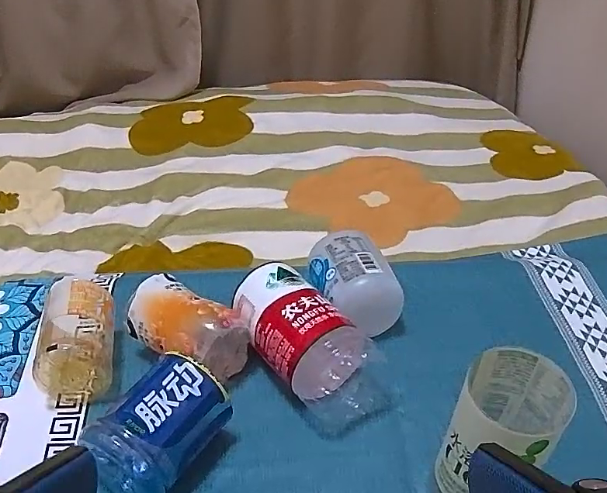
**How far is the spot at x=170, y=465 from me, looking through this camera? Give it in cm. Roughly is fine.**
Somewhere near 32 cm.

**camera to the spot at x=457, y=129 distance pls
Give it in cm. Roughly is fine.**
That's 122 cm.

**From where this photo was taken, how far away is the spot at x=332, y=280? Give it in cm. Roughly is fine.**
Somewhere near 44 cm.

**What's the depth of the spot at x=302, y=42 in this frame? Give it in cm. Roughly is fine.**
Estimated at 150 cm.

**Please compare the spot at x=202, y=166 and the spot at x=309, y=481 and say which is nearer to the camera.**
The spot at x=309, y=481 is closer to the camera.

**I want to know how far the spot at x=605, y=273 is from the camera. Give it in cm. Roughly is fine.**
53 cm or so.

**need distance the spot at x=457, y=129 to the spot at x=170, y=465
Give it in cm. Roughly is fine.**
107 cm

